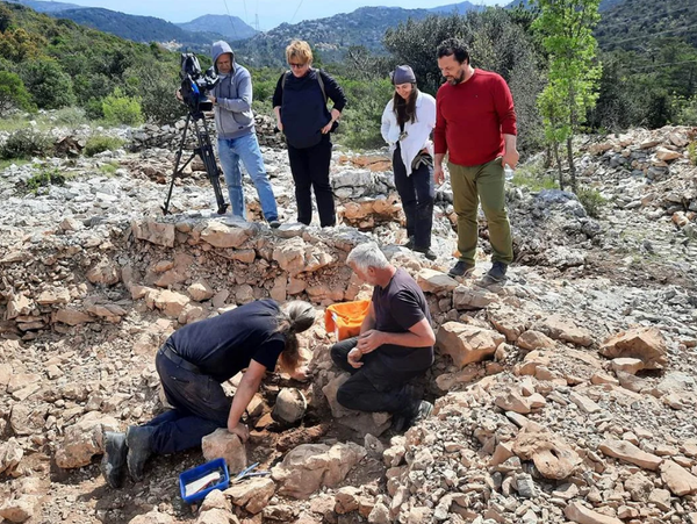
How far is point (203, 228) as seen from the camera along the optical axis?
4635mm

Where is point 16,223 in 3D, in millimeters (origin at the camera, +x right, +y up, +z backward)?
(-3480, 402, -5178)

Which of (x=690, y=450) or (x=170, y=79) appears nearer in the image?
(x=690, y=450)

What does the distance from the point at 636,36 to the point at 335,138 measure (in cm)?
3559

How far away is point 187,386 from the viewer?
3115mm

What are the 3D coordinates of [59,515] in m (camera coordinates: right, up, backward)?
(-1.63, -1.43, -2.85)

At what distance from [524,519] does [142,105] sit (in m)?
13.5

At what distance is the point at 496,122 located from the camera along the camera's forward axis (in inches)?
144

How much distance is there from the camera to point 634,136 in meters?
9.14

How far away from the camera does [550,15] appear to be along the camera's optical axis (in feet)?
23.6

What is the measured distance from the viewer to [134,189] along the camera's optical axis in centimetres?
677

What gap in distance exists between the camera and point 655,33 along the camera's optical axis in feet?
119

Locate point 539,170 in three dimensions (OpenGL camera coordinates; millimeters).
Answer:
(3422, 1655, -9268)

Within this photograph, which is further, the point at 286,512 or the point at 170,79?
the point at 170,79

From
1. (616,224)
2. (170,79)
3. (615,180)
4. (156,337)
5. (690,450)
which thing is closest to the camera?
(690,450)

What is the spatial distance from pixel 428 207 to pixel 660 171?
5231mm

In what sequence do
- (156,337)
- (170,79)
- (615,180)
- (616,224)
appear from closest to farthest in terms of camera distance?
(156,337) < (616,224) < (615,180) < (170,79)

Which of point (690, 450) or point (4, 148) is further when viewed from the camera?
point (4, 148)

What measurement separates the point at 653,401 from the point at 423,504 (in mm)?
1374

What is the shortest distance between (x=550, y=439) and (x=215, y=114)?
366 cm

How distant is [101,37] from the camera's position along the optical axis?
40.2 m

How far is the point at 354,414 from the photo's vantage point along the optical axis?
3.44 m

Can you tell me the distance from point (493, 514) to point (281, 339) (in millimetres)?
1436
